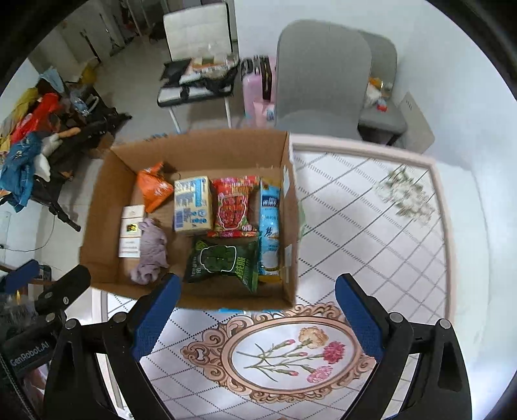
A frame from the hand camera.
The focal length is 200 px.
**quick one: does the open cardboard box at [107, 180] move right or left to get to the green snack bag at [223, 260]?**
Right.

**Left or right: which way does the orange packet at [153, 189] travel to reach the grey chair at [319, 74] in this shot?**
Right.

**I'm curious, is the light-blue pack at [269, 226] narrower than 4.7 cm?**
Yes.

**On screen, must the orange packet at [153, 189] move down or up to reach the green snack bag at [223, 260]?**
Down.

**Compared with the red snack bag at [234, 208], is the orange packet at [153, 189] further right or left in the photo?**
Left.

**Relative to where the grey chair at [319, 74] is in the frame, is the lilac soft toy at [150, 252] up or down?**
Down.

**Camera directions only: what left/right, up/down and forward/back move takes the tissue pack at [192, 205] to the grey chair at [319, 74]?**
35.8 cm to the right, 55.3 cm up and 29.3 cm forward.

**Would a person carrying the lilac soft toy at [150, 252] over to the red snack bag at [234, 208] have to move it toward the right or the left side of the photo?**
Right.

